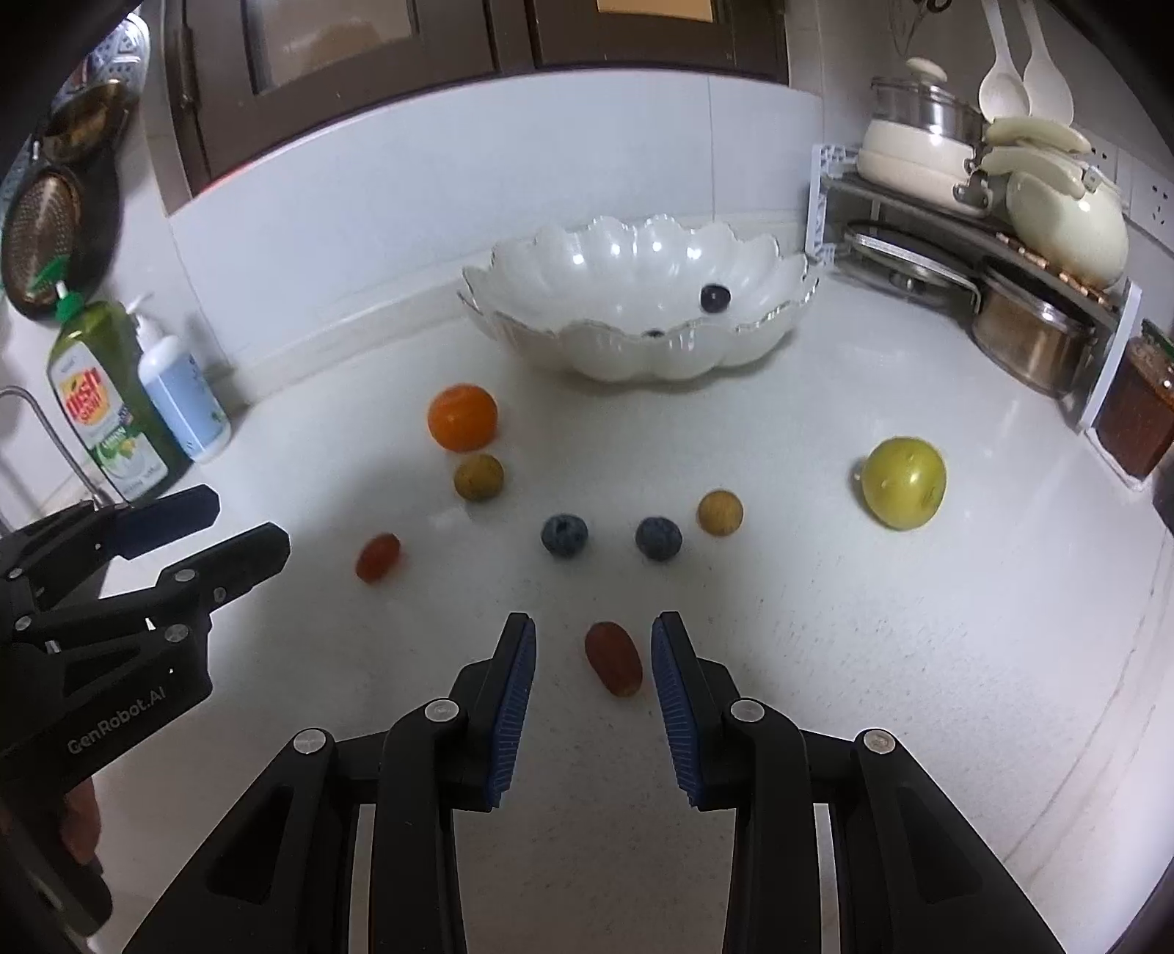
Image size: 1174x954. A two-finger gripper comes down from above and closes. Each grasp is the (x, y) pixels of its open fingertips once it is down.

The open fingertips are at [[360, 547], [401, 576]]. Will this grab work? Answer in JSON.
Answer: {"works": true}

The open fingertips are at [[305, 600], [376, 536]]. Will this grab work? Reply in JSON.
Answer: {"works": false, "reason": "misses"}

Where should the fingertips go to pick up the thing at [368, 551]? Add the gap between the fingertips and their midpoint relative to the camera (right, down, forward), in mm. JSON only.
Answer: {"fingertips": [[350, 546], [413, 580]], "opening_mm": 55, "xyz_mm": [-116, 31, 225]}

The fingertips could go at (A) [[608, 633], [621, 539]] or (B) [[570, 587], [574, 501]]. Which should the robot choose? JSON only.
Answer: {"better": "B", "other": "misses"}

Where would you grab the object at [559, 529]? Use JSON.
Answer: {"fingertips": [[524, 552], [608, 531]]}

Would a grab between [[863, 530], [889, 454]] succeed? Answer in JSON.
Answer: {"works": true}

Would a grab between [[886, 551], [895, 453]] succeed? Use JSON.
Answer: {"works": true}

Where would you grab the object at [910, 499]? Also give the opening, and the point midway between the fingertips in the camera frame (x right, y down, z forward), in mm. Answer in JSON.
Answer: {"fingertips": [[826, 476], [960, 506]], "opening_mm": 87, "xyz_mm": [163, -7, 204]}

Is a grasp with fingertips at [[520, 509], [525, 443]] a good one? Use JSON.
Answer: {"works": false, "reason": "misses"}

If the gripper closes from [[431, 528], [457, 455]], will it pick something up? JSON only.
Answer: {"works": false, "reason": "slips"}

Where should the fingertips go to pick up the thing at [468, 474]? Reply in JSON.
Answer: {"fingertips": [[471, 526], [489, 451]]}

